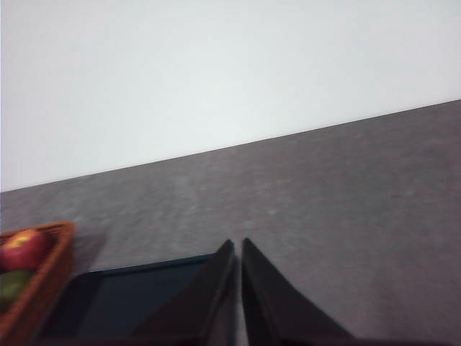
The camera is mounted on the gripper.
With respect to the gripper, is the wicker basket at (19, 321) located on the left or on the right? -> left
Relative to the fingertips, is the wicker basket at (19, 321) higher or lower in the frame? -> lower
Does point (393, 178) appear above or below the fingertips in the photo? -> above
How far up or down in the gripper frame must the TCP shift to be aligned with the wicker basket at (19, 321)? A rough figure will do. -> down by 0.25 metres
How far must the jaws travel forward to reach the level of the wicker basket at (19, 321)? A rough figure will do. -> 0.21 metres
